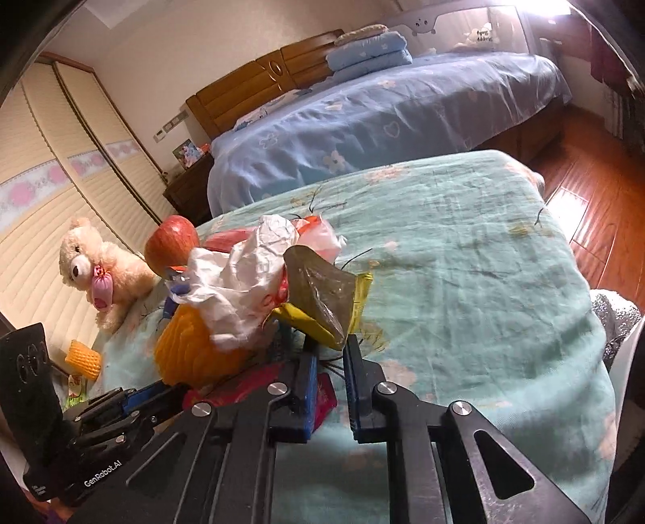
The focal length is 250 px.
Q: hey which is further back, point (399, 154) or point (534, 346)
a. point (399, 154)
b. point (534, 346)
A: a
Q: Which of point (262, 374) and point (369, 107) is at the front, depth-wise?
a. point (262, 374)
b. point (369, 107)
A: a
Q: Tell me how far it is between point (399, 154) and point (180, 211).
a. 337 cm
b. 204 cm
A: b
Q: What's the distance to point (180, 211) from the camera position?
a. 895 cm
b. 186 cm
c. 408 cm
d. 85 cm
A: b
